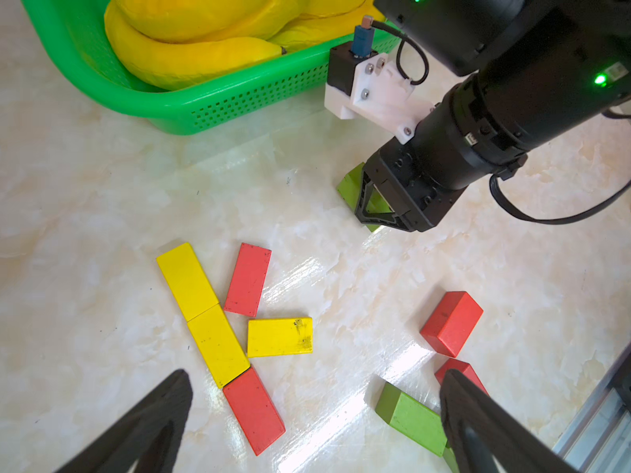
**Question:** Say the depth of the red block seen at (247,280).
**Answer:** 9.8 in.

**Question:** The point at (300,156) further away than the yellow block seen at (279,336)?
**Answer:** Yep.

**Question:** Is the gap between the camera and the point at (159,168) smaller than 7 in?
**Answer:** Nope.

**Question:** From where this photo was taken, how far away is the point at (339,457)?
**Answer:** 9.9 in.

